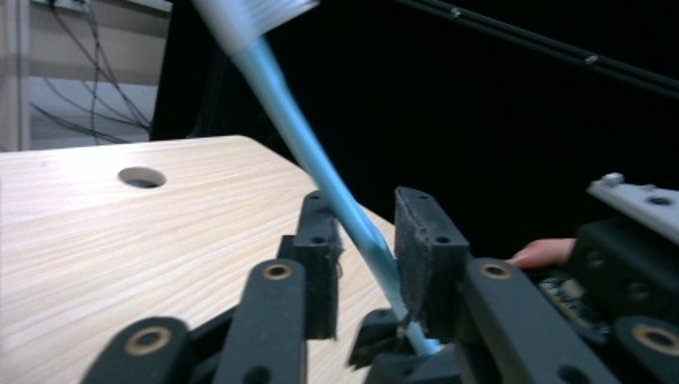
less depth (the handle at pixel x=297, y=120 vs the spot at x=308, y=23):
The handle at pixel x=297, y=120.
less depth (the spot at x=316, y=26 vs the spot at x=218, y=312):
The spot at x=218, y=312.
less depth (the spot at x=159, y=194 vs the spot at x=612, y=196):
The spot at x=612, y=196.
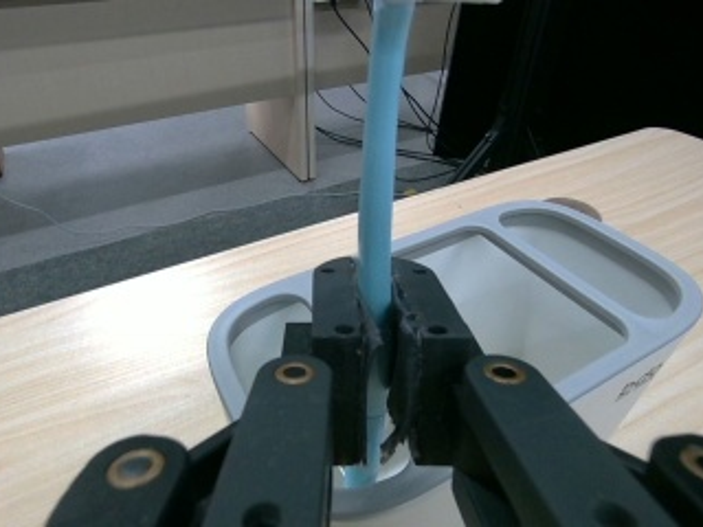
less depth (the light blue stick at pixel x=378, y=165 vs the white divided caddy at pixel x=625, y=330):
The light blue stick.
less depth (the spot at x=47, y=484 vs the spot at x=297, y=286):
The spot at x=297, y=286.
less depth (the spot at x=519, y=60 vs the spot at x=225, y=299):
The spot at x=225, y=299.
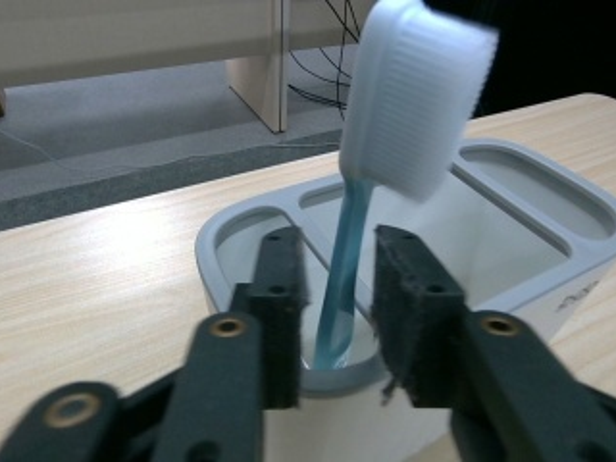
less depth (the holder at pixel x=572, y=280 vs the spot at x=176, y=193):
The holder at pixel x=572, y=280.
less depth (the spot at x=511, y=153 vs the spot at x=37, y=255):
The spot at x=511, y=153.
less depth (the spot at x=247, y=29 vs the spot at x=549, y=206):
The spot at x=549, y=206.
